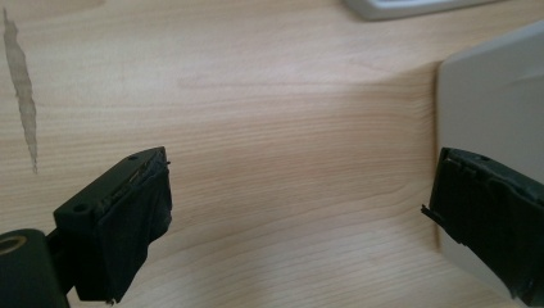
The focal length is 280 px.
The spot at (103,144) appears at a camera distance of 17.1 centimeters.
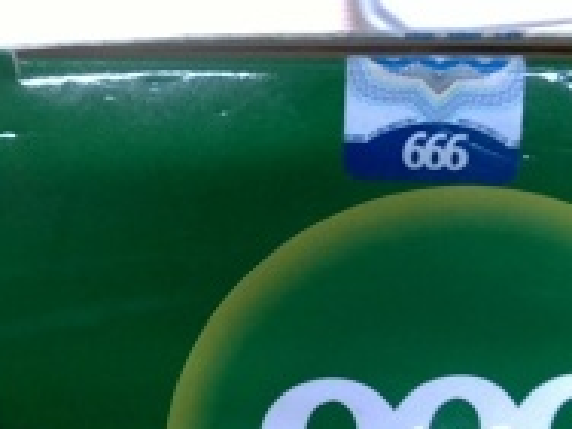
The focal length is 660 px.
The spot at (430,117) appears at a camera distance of 6.0 centimeters.
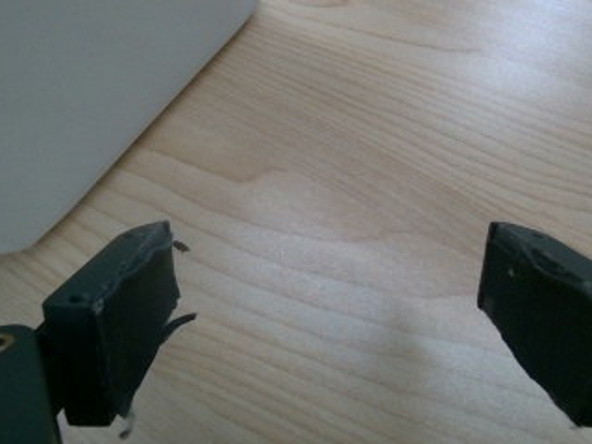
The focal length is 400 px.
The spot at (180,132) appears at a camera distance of 16.6 centimeters.
